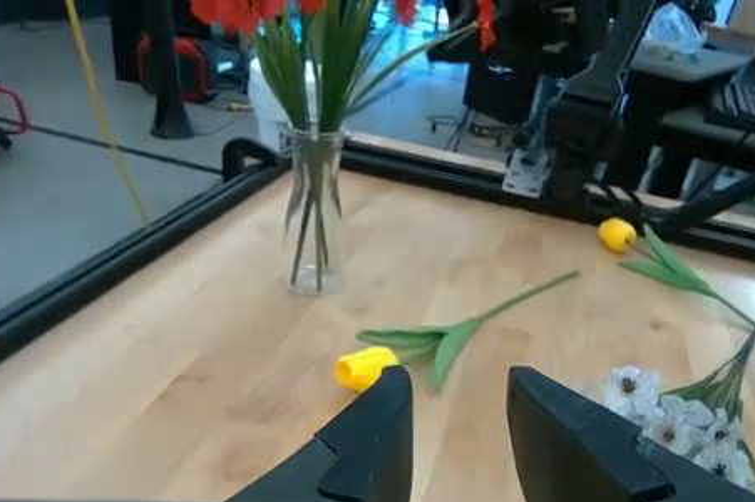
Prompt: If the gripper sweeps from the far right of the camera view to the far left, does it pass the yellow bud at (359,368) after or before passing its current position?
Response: After.

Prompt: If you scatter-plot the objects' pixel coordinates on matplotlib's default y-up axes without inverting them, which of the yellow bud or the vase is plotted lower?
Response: The vase.

